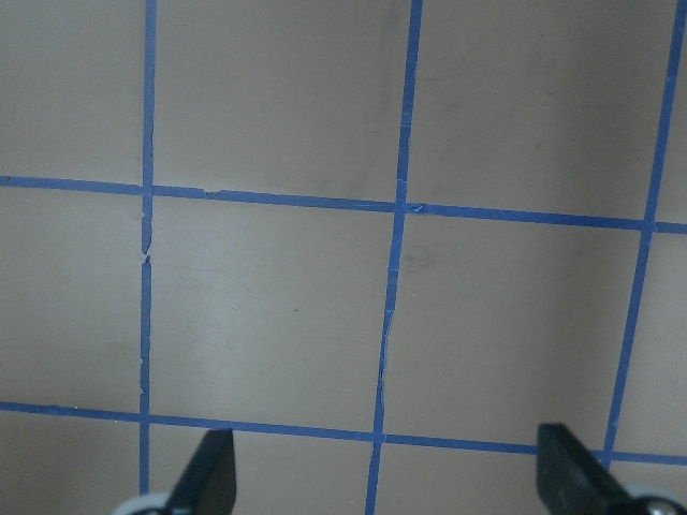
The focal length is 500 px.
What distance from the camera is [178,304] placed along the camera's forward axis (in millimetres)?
498

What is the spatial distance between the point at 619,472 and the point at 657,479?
40 mm

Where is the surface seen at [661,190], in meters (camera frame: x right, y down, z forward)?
(0.298, -0.065, 0.468)

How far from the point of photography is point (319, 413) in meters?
0.514

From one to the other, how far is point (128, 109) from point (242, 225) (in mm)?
151

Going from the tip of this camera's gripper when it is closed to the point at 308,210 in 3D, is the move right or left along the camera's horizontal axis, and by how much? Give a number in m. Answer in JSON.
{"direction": "left", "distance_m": 0.047}

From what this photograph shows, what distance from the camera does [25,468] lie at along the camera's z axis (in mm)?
534

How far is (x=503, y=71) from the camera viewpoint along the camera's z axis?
0.454 meters

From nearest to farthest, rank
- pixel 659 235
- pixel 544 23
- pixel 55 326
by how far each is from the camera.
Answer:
pixel 544 23 < pixel 659 235 < pixel 55 326

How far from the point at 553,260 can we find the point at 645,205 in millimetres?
99

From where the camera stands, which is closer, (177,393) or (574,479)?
(574,479)

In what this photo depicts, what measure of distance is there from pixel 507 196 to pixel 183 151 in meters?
0.310

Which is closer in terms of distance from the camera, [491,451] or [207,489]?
[207,489]

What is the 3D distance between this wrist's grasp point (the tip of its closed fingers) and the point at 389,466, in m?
0.397

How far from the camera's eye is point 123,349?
50.7cm

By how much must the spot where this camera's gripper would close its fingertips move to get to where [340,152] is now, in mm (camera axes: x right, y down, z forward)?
(-16, -158, 309)

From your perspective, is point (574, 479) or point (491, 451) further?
point (491, 451)

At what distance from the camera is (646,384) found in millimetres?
500

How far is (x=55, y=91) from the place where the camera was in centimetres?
46.7

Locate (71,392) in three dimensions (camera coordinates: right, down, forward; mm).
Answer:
(-284, 138, 517)

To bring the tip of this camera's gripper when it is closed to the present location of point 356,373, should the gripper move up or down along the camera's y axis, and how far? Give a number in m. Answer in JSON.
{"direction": "down", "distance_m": 0.059}

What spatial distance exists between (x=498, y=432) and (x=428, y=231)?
22.2cm

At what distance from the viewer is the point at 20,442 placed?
529mm

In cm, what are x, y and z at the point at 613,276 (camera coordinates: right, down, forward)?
(26.0, 1.6, 48.2)

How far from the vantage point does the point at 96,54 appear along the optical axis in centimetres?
46.1

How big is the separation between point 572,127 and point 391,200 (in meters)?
0.179

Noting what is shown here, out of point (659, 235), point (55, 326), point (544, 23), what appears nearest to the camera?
point (544, 23)
